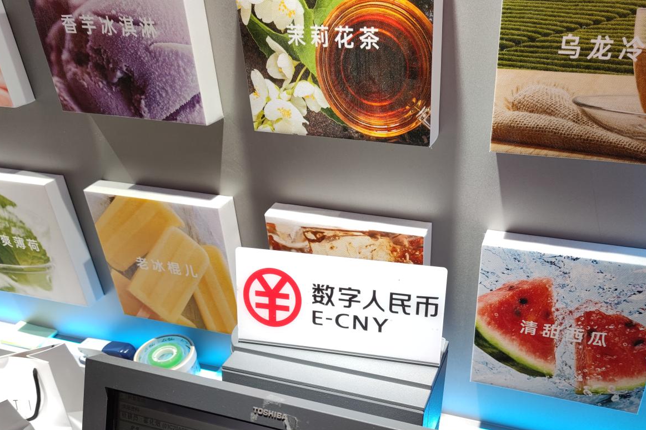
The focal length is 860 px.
Does the grey electronic device near x=342, y=380 appear deeper in the image than the roll of tape?
No.
The menu light box near x=349, y=234 is how far from the camera?
96.2 centimeters.
For this image, determine the depth of the spot at x=14, y=234.
112.2 centimeters.
In the actual world, the menu light box near x=349, y=234 is how far from the roll of tape near x=169, y=354?
32.0 centimeters.
Distance between the grey electronic device near x=342, y=380 and the spot at x=125, y=5 please
44.8 centimeters.
What distance is the spot at x=180, y=253 from the camera at?
104.9 centimeters.
Compute the norm of the vector from the spot at x=180, y=253 to the spot at x=14, y=234.
24.6 centimeters.
Guess how far the spot at x=636, y=359 is from the lens.
93.1 centimeters.
